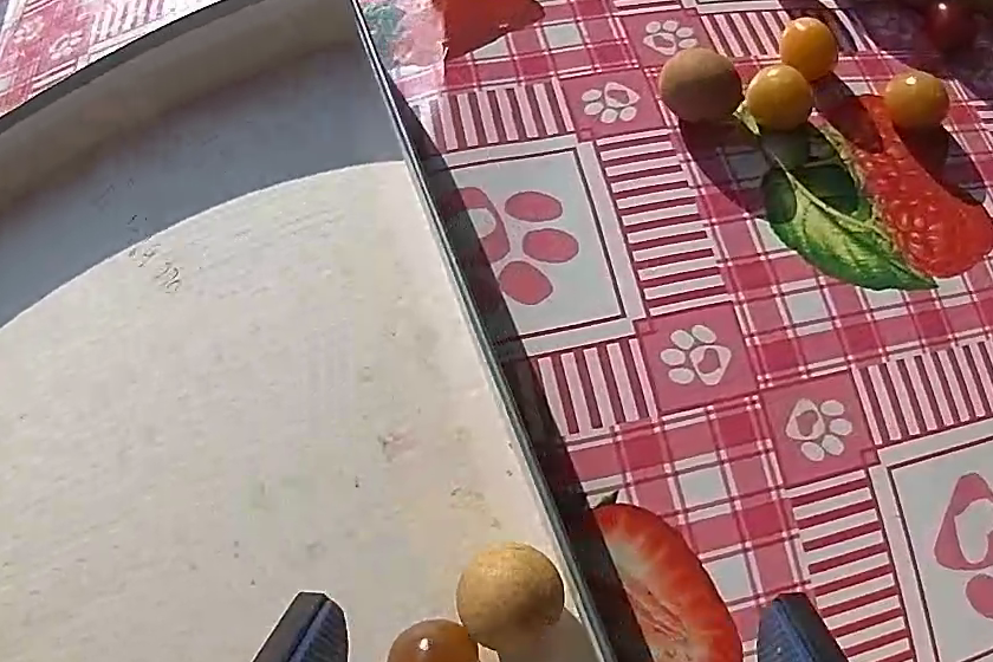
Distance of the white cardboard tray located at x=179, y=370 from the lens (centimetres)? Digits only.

19.9

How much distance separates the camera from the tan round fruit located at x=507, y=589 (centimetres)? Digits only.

16.0

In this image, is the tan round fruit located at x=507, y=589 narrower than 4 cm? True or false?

true

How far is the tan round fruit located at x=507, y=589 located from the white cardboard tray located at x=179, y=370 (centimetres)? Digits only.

12.1

